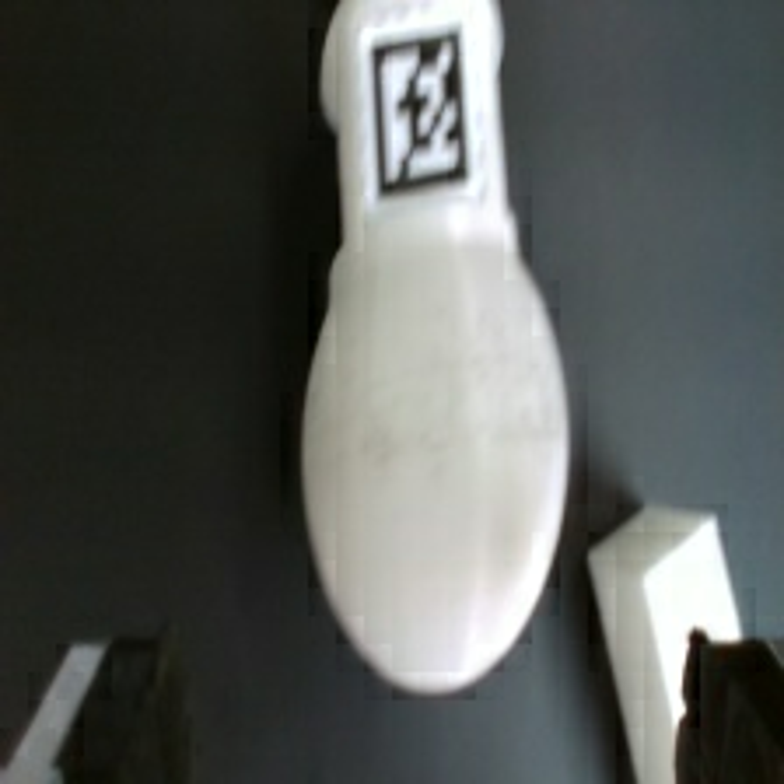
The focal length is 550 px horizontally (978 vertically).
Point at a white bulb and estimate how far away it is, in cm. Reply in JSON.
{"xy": [435, 446], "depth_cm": 10.1}
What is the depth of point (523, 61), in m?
0.167
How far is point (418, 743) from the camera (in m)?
0.156
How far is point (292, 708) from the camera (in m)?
0.153
